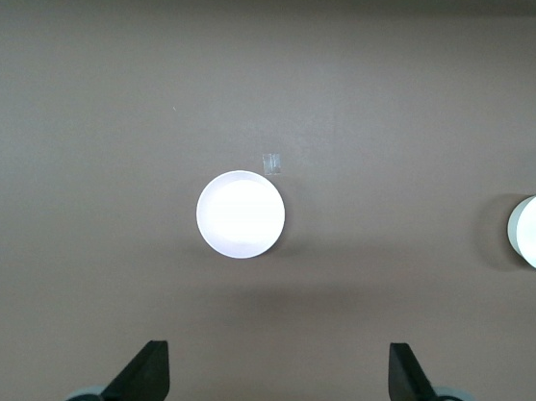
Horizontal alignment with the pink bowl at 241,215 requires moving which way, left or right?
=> left
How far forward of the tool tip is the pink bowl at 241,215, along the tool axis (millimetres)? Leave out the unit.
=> 387
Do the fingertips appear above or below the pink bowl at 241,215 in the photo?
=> below
